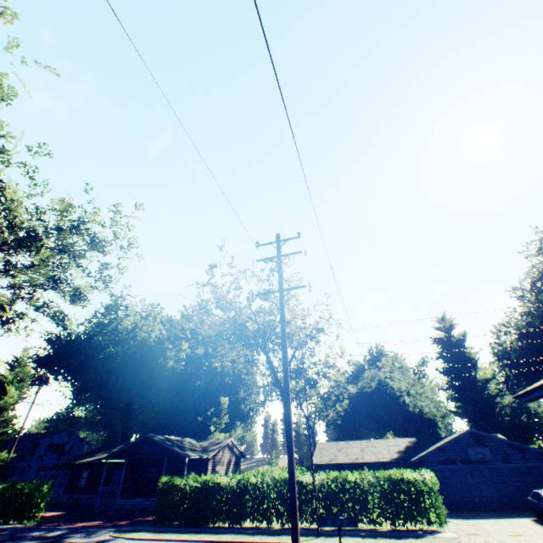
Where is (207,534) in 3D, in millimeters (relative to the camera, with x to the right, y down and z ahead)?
(-3937, 16192, 16688)

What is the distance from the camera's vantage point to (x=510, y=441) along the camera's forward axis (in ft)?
78.0

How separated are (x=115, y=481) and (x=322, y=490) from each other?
40.3 m

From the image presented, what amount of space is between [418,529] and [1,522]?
34.6 m

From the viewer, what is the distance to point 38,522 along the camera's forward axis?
928 inches

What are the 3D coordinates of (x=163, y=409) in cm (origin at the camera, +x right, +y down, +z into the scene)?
(-2194, 2796, 5506)

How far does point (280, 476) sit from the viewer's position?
1942cm

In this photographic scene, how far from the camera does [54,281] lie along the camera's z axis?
563 inches

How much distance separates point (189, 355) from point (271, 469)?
99.3 feet

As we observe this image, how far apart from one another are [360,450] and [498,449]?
13671mm

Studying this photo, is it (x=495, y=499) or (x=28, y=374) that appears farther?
(x=28, y=374)

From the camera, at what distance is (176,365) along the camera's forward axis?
4981 centimetres

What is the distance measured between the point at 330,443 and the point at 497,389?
90.8 ft

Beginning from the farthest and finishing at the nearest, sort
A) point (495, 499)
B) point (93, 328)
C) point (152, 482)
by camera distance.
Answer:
point (93, 328) > point (152, 482) > point (495, 499)

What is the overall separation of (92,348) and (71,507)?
1066 inches

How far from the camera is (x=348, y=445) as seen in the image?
1344 inches

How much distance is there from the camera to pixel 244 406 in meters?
65.7

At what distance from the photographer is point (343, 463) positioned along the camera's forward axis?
30.7 m

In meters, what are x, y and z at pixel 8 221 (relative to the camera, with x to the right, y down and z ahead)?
(-13.96, -2.68, 14.44)

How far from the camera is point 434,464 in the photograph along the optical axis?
24734mm

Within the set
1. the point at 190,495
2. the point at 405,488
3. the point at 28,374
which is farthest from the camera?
the point at 28,374

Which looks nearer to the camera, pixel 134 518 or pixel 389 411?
pixel 134 518

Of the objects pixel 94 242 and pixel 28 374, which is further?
pixel 28 374
